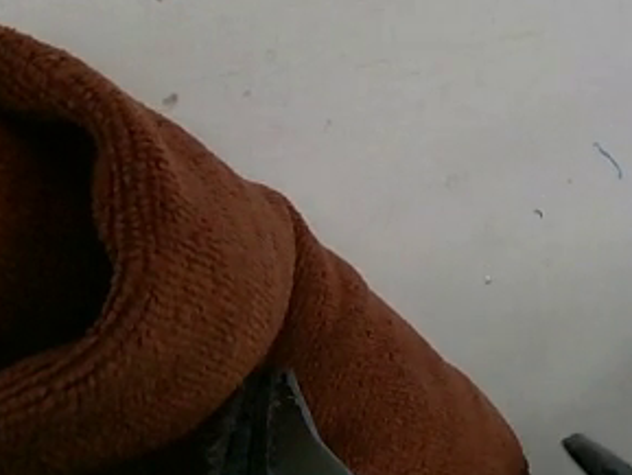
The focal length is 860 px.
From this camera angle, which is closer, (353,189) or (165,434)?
(165,434)

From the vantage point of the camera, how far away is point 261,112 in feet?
0.622

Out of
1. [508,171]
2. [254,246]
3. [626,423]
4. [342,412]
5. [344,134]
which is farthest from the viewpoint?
[626,423]

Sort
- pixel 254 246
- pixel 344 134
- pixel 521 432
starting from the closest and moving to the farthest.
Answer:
pixel 254 246
pixel 344 134
pixel 521 432

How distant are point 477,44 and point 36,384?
0.175m

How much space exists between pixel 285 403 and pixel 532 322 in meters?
0.169

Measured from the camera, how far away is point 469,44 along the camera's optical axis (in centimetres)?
23.5

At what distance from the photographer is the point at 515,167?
0.846 ft

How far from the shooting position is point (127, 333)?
10.0cm

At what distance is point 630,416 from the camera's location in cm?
33.3

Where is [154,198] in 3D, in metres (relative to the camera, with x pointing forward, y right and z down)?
(0.107, -0.020, -0.005)

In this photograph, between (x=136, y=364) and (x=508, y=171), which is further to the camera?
(x=508, y=171)

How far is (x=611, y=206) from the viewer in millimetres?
301

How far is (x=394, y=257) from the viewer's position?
8.87 inches

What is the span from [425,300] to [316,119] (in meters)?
0.065

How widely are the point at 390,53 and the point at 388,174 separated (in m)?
0.030

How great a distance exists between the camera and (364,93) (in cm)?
21.1

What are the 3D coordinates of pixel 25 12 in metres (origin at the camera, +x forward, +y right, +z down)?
(0.150, -0.052, -0.040)

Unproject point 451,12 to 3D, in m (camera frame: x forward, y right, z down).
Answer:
(0.229, 0.036, -0.060)

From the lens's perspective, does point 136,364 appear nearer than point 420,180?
Yes

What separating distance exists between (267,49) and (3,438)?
0.115m

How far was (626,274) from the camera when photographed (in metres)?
0.315

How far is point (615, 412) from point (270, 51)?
0.212 meters
